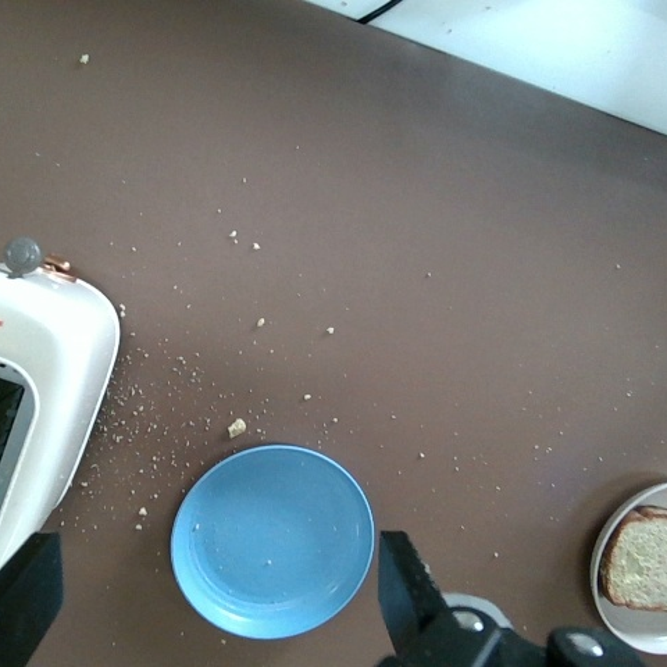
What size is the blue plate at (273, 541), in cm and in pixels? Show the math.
Actual size ≈ 19.6 cm
Edge pixels: (200, 614), (344, 470)
Apparent size = √((344 - 200)² + (614 - 470)²) = 204 px
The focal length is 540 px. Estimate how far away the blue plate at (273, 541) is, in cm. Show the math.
Distance = focal length · actual size / apparent size = 540 · 19.6 / 204 = 51.9 cm
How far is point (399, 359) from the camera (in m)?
0.533
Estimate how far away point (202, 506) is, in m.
0.518
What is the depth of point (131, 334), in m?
0.499
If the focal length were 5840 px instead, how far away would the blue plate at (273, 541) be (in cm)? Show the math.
Distance = focal length · actual size / apparent size = 5840 · 19.6 / 204 = 561.1 cm
